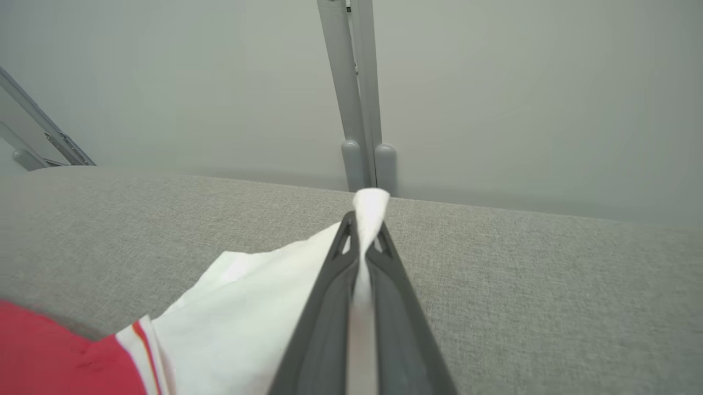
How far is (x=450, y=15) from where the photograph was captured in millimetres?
327

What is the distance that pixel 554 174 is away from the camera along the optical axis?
0.43 metres

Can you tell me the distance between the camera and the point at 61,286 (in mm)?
204

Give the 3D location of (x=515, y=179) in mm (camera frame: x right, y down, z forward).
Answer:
(281, -29, 459)

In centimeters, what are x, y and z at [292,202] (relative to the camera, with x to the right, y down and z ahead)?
(-5.4, 0.5, 24.9)

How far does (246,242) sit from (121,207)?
165 millimetres

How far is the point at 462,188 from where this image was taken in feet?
1.66

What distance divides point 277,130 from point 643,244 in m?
0.55

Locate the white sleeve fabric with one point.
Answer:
(258, 307)

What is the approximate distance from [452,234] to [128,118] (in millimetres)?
851

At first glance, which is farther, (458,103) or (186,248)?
(458,103)

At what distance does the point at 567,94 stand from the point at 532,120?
5.0 centimetres

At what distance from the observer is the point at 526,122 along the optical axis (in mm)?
387

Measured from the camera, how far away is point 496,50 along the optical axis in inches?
13.26

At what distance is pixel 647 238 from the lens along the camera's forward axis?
177mm

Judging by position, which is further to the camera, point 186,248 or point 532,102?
point 532,102

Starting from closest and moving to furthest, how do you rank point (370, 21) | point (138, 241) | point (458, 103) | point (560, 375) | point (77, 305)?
point (560, 375), point (77, 305), point (138, 241), point (370, 21), point (458, 103)

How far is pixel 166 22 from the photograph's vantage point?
46.0 cm
